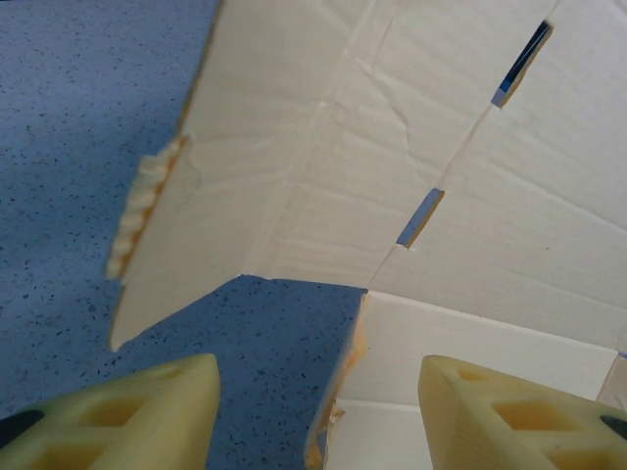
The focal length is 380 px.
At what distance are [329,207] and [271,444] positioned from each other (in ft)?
0.660

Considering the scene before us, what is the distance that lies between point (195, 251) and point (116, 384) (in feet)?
0.104

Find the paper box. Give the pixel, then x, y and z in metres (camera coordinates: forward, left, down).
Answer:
(338, 412), at (0.129, -0.009, 0.061)

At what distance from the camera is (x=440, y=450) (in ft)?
0.260

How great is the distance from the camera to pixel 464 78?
0.082 m

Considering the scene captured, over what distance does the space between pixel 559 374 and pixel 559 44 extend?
14.1cm

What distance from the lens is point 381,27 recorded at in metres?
0.069

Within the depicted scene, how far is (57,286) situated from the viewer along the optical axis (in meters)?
0.247

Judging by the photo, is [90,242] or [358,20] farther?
[90,242]

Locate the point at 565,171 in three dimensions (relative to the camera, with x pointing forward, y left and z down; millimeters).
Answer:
(108, -72, -18)

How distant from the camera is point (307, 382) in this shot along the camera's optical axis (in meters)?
0.261

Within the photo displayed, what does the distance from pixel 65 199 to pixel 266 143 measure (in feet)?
0.914

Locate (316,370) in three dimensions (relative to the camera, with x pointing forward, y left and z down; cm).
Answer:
(26.8, -0.2, 9.6)

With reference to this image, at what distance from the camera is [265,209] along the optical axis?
7.9 centimetres

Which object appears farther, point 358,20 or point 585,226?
point 585,226

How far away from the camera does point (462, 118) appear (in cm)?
8.8

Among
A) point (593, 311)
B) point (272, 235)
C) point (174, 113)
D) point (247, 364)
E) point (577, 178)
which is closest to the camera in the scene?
point (272, 235)

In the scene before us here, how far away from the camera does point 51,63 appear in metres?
0.353
